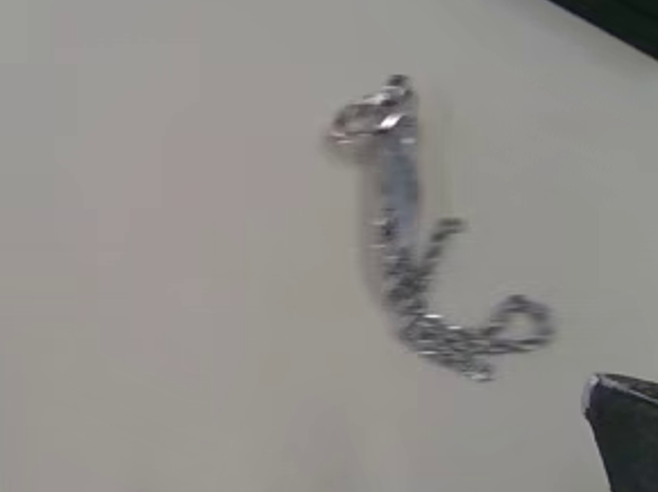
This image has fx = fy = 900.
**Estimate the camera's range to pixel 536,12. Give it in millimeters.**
235 millimeters.

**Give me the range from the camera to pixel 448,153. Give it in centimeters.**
20.5 centimeters.

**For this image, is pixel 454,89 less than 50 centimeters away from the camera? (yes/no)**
Yes.

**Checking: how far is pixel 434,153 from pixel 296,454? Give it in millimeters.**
79 millimeters.

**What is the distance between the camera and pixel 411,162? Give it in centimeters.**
20.4 centimeters.

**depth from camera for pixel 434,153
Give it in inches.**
8.1 inches.

